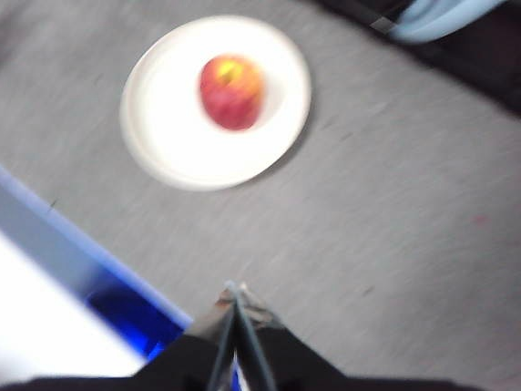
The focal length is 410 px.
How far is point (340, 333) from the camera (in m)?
0.395
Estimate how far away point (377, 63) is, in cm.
47.3
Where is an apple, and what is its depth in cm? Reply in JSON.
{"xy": [232, 81], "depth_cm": 40.3}
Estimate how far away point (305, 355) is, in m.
0.088
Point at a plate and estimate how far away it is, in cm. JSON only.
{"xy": [171, 137], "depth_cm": 46.5}
